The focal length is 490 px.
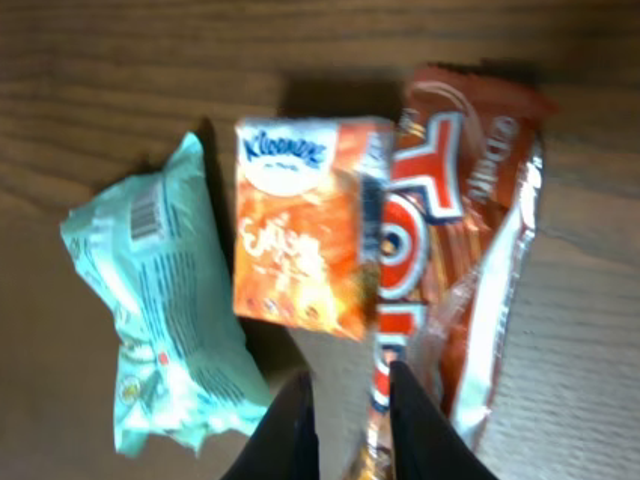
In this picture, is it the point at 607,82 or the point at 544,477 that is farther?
the point at 544,477

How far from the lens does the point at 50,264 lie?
0.272m

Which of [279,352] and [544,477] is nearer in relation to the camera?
[544,477]

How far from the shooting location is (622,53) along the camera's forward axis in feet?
0.451

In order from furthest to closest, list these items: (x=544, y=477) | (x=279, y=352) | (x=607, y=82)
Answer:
(x=279, y=352) > (x=544, y=477) > (x=607, y=82)

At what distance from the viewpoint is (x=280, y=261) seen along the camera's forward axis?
16.4cm

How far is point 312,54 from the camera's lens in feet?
0.591

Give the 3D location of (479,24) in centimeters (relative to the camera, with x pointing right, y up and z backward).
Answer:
(5.1, 6.9, -15.3)

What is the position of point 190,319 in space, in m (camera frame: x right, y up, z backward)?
(-0.049, -0.030, -0.189)

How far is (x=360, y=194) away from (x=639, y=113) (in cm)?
8.6

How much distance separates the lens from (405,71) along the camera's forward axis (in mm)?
166

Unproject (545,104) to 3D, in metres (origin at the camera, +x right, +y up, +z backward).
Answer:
(0.070, 0.042, -0.148)

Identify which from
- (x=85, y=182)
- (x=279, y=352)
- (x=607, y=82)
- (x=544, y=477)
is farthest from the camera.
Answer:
(x=85, y=182)

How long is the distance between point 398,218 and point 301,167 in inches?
1.36

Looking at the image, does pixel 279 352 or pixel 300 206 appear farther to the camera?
pixel 279 352

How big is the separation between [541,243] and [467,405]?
0.058 meters

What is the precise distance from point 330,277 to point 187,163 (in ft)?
0.272

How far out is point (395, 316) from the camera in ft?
0.469

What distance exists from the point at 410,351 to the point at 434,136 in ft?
0.206

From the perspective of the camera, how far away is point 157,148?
0.728 ft

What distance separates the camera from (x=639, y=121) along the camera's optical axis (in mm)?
139

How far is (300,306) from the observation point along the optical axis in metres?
0.166

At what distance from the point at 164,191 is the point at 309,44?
0.080m
